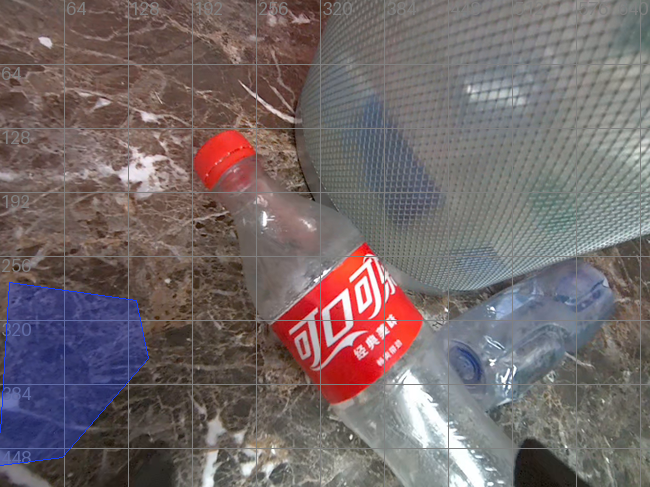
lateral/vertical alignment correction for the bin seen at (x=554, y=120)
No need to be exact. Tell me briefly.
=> I'd say 8 centimeters to the right and 7 centimeters up.
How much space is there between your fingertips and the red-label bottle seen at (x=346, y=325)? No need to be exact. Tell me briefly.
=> About 6 centimeters.
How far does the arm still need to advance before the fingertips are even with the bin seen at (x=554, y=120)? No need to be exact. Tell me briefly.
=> 7 centimeters or so.
